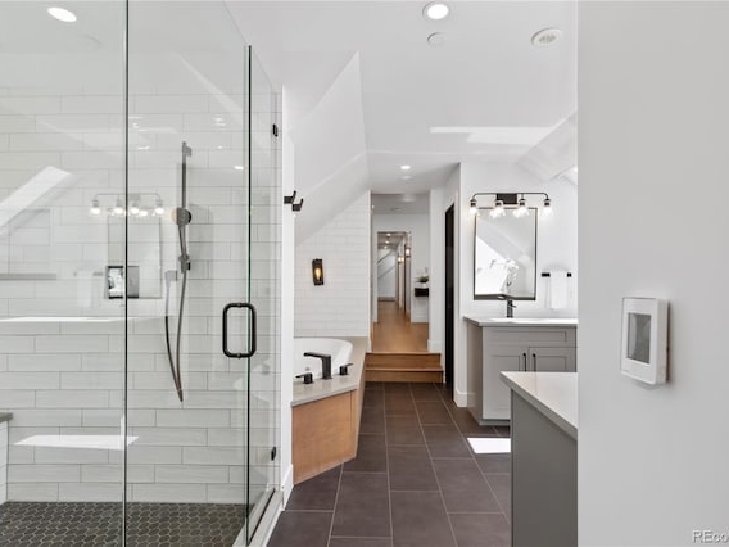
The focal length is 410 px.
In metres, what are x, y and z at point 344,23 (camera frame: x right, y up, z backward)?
(-0.09, 1.15, -1.87)

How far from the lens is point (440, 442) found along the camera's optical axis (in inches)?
129

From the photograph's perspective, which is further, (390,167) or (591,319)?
(390,167)

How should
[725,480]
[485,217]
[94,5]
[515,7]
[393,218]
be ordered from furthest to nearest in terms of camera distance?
[393,218] > [485,217] > [515,7] > [94,5] > [725,480]

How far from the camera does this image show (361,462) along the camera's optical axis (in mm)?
2897

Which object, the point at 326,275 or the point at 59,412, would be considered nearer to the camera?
the point at 59,412

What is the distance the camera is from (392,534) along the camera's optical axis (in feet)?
6.80

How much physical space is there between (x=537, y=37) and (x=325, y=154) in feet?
5.99

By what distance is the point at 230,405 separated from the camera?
194 cm

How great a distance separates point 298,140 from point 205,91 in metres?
1.01

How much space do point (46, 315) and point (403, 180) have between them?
4.19 m

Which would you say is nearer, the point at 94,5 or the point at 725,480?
the point at 725,480

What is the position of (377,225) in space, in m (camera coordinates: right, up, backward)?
(0.31, 1.10, -9.31)

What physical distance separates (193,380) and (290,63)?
1.67m

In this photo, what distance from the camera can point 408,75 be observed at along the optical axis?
2.38m

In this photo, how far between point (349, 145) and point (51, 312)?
263cm

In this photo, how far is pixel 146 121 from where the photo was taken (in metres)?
1.60

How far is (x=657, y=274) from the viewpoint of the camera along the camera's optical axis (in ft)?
1.92

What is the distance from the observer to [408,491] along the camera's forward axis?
251cm

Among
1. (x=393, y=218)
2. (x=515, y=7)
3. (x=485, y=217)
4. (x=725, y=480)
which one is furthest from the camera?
(x=393, y=218)

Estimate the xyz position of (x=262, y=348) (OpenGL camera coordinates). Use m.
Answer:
(-0.56, -0.41, -2.22)

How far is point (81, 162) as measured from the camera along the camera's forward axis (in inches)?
56.8

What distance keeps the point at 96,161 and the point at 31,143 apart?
213mm
